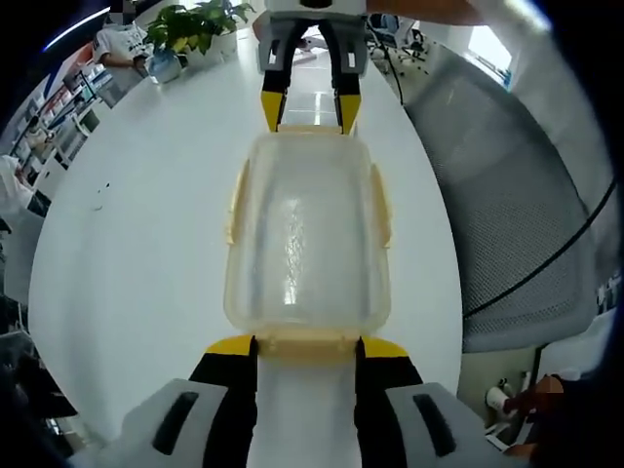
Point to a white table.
(146, 253)
